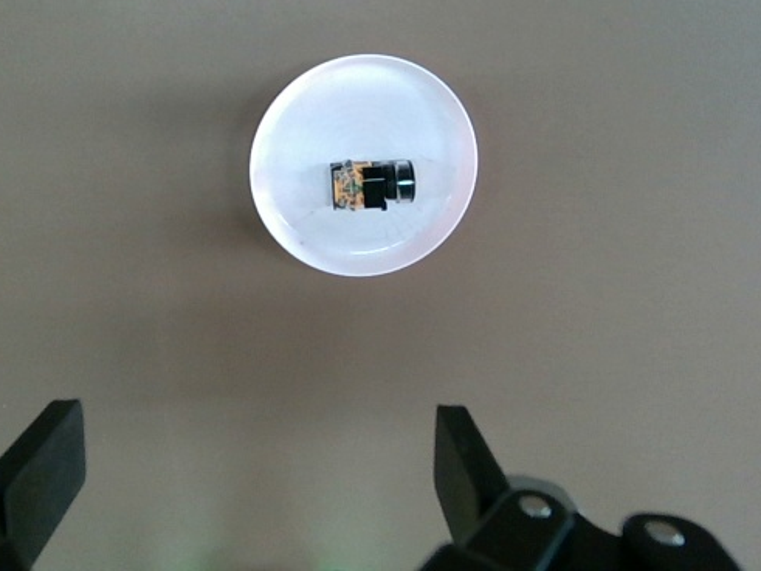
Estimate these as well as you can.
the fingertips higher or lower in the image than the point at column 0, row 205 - lower
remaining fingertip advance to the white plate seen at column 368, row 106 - 333 mm
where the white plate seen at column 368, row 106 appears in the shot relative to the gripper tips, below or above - above
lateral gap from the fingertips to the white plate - 65 mm to the right
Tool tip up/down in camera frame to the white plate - up
